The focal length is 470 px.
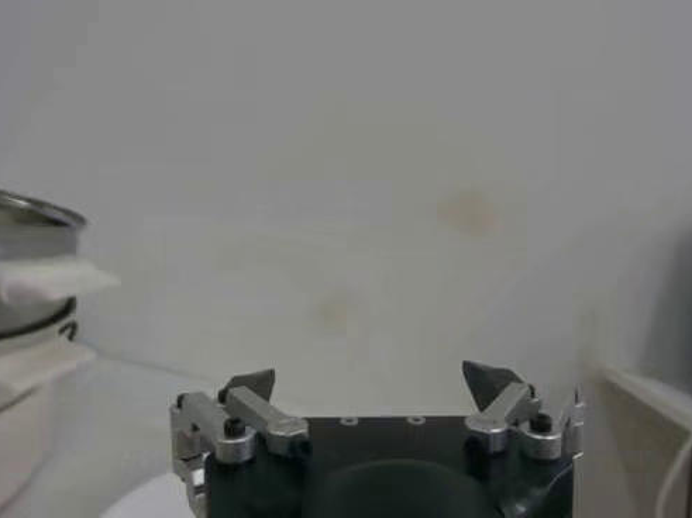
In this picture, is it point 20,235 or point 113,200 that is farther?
point 113,200

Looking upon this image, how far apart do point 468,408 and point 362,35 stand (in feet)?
1.765

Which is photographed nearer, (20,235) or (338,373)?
(20,235)

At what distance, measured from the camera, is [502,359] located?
2.173 feet

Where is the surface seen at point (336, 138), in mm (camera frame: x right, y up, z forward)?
(-13, 161, 624)

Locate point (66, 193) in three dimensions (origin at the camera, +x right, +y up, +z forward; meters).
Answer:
(-0.385, 0.090, 0.642)

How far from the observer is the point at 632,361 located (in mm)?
668

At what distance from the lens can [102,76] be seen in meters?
0.632

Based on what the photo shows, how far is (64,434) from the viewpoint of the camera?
1.506 feet

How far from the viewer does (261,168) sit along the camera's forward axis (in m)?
0.629

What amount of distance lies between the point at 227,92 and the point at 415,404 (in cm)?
50.7

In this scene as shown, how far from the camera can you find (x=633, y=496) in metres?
0.682

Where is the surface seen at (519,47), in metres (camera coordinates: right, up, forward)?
(0.230, 0.281, 0.616)

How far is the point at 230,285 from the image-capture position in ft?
2.103

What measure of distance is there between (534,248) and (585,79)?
0.236 m

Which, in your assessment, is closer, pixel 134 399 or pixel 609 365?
pixel 134 399

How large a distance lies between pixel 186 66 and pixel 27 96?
223mm

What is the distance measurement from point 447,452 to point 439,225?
20.17 inches

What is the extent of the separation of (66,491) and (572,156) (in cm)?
68.6

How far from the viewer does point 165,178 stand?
64.1cm

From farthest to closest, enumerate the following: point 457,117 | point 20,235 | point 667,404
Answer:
point 457,117 → point 667,404 → point 20,235

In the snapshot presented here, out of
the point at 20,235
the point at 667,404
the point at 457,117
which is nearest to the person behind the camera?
the point at 20,235

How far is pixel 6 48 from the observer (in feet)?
2.063
